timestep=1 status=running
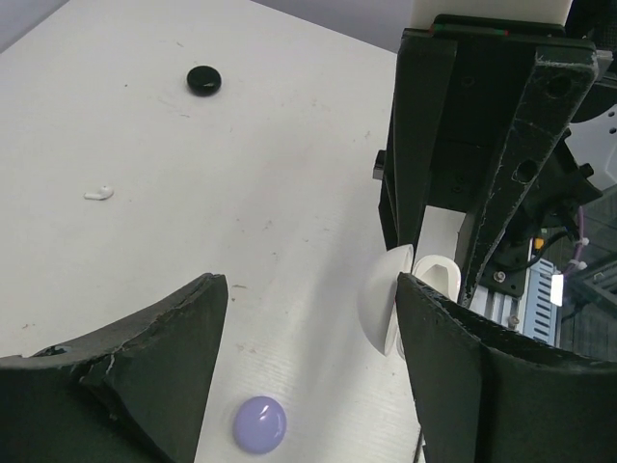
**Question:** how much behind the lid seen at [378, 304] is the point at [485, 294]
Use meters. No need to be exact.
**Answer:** 0.31 m

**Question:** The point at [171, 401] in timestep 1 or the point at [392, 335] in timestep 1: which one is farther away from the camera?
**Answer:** the point at [392, 335] in timestep 1

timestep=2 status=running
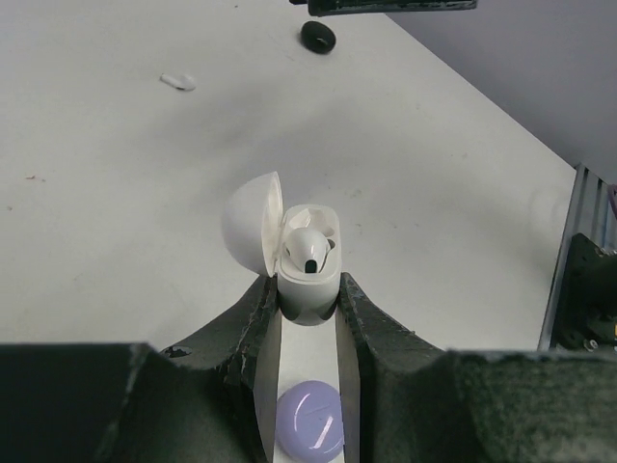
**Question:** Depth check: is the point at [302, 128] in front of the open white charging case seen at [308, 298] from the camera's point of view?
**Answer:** no

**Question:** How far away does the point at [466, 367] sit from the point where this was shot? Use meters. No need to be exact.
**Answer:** 0.03 m

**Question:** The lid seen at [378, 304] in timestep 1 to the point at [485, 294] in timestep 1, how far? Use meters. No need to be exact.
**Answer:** 0.37 m

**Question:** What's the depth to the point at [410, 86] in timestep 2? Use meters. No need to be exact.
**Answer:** 0.55 m

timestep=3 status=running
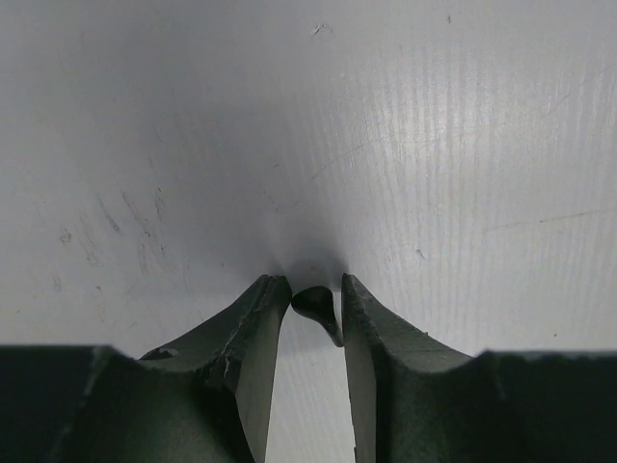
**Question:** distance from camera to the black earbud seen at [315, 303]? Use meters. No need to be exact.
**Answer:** 0.15 m

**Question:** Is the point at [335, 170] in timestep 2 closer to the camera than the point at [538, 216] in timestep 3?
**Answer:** no

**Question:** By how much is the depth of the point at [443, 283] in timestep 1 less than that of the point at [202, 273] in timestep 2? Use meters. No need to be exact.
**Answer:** 0.11 m

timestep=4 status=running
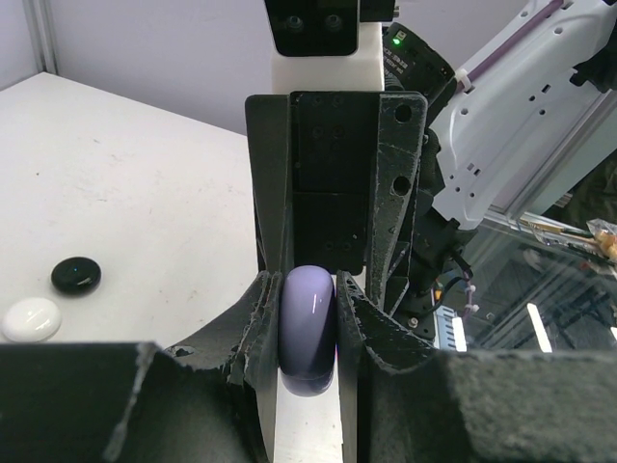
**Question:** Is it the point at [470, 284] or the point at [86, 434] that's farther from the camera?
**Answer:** the point at [470, 284]

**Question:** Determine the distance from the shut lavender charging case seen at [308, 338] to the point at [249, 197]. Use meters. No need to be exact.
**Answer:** 0.52 m

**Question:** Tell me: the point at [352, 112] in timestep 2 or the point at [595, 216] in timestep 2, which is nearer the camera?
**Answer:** the point at [352, 112] in timestep 2

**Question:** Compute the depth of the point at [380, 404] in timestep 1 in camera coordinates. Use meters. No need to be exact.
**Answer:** 0.39 m

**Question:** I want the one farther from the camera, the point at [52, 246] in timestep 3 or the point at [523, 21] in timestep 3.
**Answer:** the point at [52, 246] in timestep 3

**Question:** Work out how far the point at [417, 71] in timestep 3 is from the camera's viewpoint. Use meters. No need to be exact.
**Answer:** 0.12 m

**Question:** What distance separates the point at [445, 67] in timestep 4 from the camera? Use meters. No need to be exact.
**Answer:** 0.24 m

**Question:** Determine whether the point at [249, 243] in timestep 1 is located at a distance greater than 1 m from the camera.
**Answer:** no

